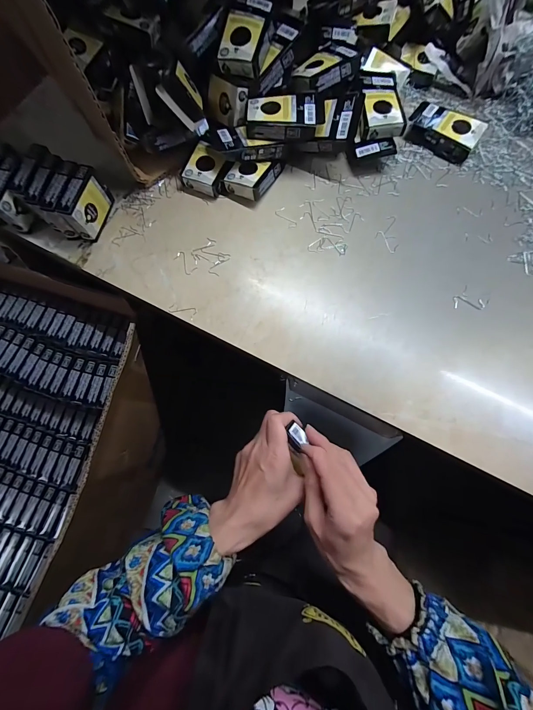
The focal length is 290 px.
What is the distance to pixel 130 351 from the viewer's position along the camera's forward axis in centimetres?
42.4

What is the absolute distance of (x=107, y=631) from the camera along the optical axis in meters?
0.260

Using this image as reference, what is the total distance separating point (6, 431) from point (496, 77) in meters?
0.966

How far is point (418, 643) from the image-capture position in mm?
256

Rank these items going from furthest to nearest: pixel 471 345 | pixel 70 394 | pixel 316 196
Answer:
pixel 70 394 → pixel 316 196 → pixel 471 345

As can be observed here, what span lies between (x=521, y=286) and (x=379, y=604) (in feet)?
1.308

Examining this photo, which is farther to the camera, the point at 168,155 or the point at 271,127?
the point at 168,155

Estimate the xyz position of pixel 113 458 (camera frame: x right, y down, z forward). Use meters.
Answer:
(-0.235, 0.159, 0.450)

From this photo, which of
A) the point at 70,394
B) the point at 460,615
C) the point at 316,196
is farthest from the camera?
the point at 70,394

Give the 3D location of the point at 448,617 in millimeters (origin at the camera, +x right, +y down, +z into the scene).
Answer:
(168, 243, 271)

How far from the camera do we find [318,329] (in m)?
0.364

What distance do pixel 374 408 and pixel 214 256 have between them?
0.280m

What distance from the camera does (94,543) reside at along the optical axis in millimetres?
490

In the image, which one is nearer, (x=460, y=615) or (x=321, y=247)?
(x=460, y=615)

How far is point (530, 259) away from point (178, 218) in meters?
0.472

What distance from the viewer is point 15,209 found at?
374 millimetres

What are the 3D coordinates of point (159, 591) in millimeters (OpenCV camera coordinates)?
(-96, 210, 261)

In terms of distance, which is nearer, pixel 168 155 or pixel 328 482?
pixel 328 482

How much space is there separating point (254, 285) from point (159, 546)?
1.010 feet

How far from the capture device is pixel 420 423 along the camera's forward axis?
0.331 metres

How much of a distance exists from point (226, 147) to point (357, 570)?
49.3 cm

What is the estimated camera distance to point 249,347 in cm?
35.9

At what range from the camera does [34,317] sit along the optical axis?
0.495 m
